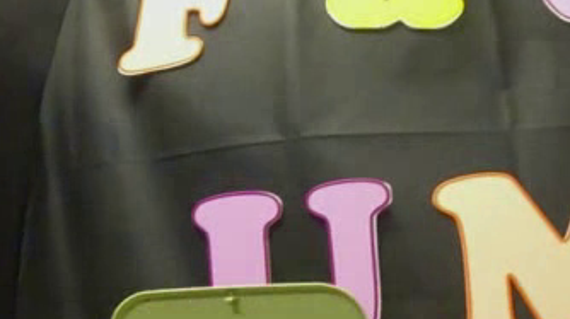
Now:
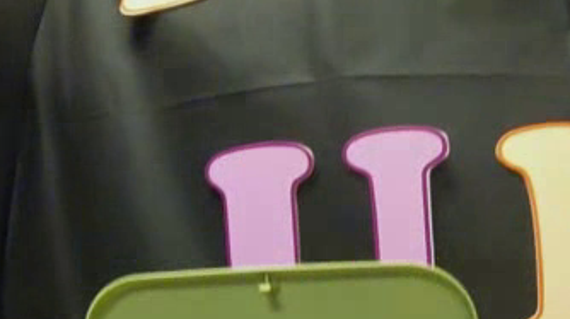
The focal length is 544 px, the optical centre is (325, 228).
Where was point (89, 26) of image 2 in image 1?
[91, 82]
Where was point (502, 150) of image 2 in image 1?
[438, 198]
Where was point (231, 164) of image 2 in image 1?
[213, 209]
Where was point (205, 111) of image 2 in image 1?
[191, 163]
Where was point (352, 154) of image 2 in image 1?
[313, 202]
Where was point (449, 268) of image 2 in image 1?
[393, 295]
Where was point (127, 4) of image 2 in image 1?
[124, 65]
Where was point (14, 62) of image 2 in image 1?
[25, 114]
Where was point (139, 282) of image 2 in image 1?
[147, 298]
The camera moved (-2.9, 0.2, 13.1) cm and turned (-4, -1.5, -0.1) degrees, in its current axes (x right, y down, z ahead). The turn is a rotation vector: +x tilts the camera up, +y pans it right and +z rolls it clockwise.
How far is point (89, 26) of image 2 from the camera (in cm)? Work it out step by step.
Same point in image 1: (91, 82)
Lens distortion: too large to triangulate
Depth by eye ≈ 75.1 cm
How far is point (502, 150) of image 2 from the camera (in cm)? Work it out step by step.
Same point in image 1: (438, 198)
Lens distortion: too large to triangulate
Depth by eye ≈ 60.2 cm
